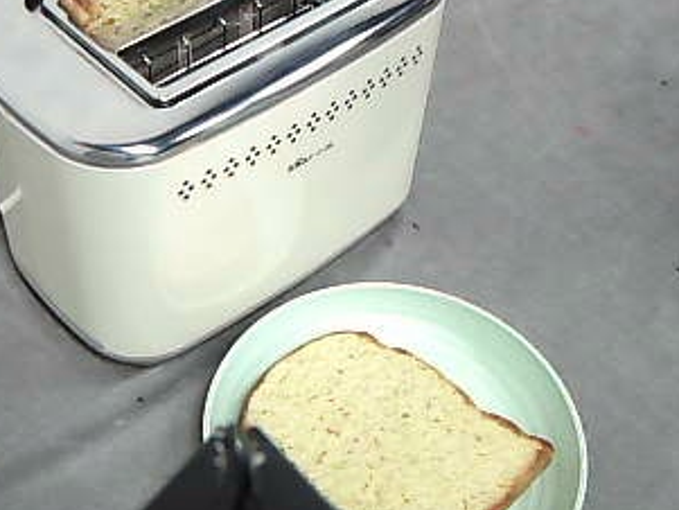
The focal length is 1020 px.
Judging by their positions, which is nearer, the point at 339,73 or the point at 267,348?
the point at 339,73

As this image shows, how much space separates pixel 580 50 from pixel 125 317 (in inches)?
17.42

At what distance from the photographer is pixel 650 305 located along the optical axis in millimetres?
642

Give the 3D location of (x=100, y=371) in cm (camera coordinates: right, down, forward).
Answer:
(-13.9, 6.8, 58.4)

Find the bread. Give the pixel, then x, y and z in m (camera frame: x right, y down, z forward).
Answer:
(395, 447), at (0.029, 0.102, 0.544)

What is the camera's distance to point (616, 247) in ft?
2.21

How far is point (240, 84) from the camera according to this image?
0.48m

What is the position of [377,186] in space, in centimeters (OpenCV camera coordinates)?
(2.3, -4.1, 61.5)

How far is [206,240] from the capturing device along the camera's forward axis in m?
0.52

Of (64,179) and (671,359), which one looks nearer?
(64,179)

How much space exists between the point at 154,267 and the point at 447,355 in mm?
183

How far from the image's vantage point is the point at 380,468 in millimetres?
536

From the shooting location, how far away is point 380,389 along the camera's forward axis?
57.2 centimetres

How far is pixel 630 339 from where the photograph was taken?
0.62 meters

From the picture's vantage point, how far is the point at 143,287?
521 millimetres

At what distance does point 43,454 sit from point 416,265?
0.836ft

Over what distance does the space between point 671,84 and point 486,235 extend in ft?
0.72

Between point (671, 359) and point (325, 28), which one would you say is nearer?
point (325, 28)
